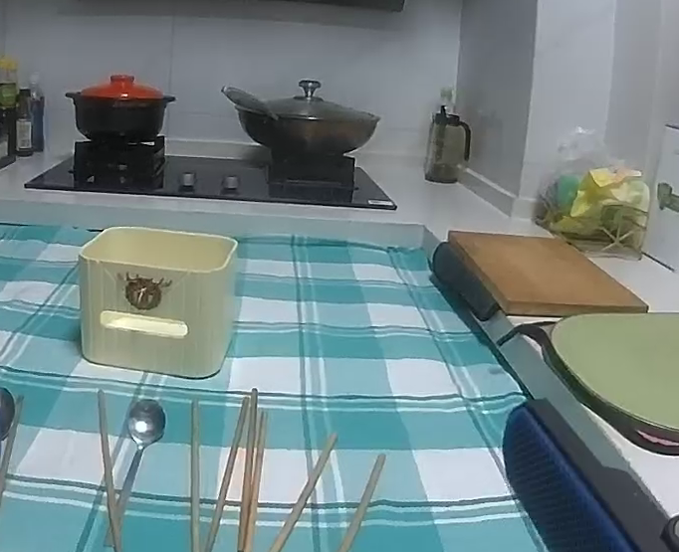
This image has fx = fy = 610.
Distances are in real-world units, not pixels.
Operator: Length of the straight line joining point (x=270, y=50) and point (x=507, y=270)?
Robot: approximately 98.3 centimetres
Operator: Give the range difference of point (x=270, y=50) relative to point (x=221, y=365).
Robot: approximately 85.2 centimetres
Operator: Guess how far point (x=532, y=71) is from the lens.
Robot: approximately 114.2 centimetres
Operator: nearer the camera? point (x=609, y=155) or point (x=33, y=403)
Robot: point (x=33, y=403)
